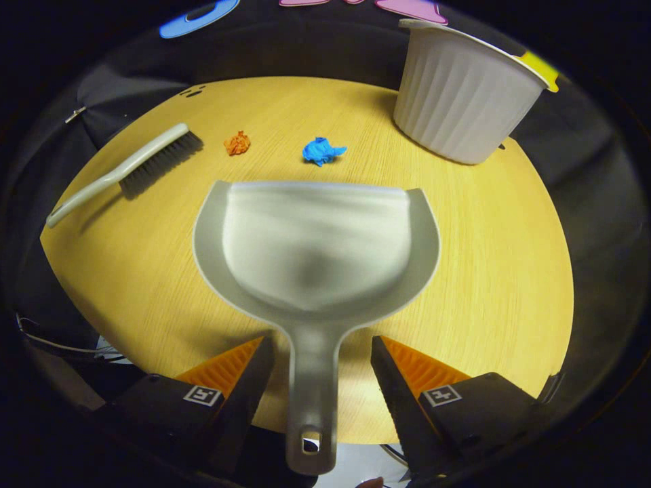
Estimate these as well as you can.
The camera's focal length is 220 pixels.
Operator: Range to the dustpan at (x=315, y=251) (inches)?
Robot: 7.6
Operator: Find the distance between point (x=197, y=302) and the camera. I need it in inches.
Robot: 6.7
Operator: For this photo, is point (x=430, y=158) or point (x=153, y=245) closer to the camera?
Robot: point (x=153, y=245)
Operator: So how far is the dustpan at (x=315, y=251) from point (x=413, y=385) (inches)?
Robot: 5.7
